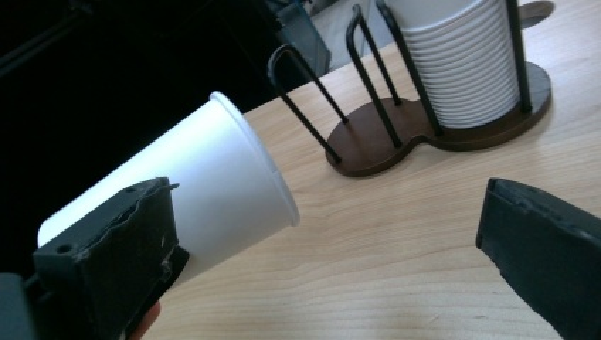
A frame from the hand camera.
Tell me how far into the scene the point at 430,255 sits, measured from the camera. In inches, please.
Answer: 8.6
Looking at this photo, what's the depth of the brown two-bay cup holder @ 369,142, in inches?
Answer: 12.6
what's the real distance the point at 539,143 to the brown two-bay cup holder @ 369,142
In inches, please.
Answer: 5.6
